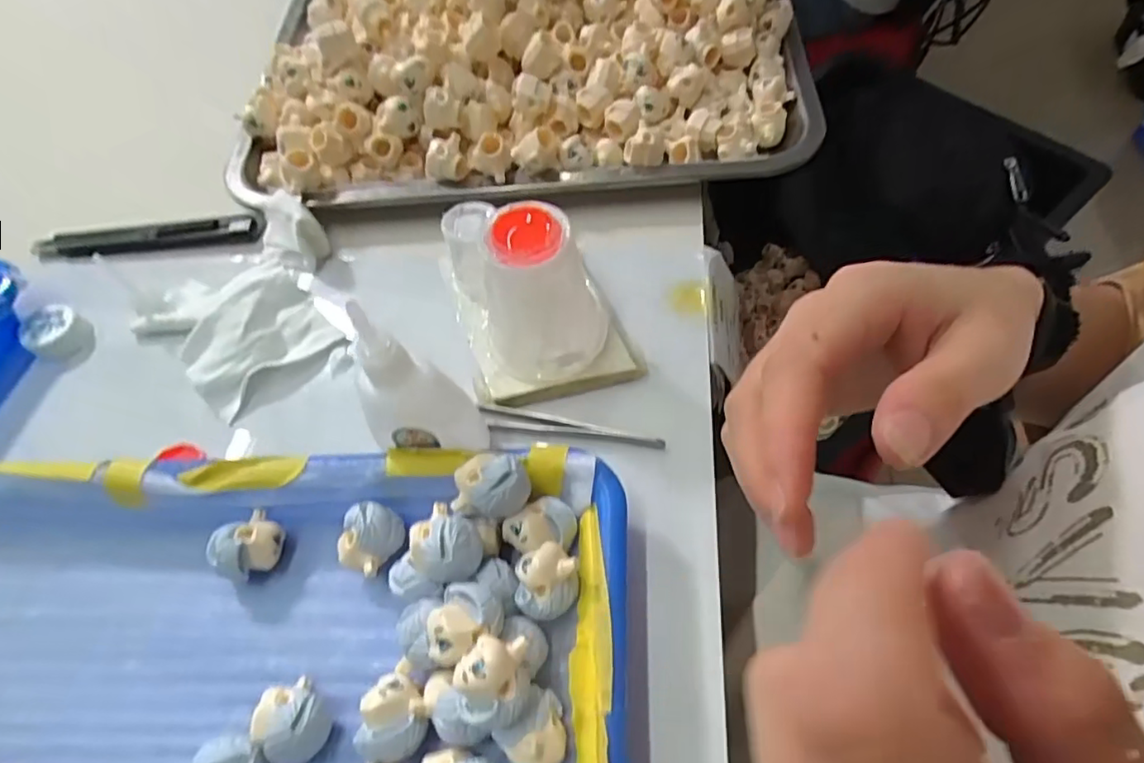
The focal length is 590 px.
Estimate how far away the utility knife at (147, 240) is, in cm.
34.9
